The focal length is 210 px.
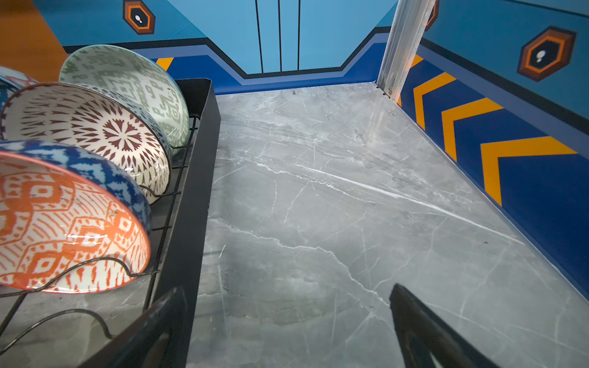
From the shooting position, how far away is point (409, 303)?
0.267 ft

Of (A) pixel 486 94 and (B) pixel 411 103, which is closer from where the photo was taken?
(A) pixel 486 94

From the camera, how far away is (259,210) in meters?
0.219

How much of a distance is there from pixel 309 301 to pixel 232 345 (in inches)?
2.44

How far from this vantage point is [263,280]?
173 mm

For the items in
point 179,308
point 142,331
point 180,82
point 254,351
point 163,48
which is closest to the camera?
point 142,331

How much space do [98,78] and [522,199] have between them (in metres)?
0.500

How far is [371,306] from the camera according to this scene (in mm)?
159

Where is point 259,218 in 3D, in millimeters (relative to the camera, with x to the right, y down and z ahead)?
(-29, 38, 212)

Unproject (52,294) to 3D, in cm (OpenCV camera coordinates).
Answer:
(-19.0, 8.8, 16.7)

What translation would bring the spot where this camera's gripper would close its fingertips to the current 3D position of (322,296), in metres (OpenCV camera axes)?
(0.029, 0.038, 0.070)

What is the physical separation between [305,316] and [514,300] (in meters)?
0.165

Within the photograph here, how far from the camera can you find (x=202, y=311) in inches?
6.23

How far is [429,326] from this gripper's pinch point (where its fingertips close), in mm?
55

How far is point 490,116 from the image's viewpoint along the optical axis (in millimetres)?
272

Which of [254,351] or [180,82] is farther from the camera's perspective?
[180,82]

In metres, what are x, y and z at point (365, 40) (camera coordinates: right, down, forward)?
(0.154, -0.253, 0.405)

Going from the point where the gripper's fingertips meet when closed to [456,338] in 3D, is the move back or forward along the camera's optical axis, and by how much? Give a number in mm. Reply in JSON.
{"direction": "back", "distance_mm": 31}

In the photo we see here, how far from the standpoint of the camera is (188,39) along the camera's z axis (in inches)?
14.16

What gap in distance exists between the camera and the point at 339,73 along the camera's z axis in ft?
1.445

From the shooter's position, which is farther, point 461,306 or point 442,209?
point 442,209

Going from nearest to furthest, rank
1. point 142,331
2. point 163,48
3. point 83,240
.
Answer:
point 142,331 < point 83,240 < point 163,48

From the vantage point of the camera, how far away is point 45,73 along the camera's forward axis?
36.0 cm

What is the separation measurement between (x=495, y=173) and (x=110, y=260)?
0.440 metres

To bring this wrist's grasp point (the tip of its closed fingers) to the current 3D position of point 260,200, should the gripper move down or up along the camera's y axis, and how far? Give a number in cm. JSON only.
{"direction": "up", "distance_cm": 2.8}

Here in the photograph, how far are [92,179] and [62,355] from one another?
0.417ft

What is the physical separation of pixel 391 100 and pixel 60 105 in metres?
0.425
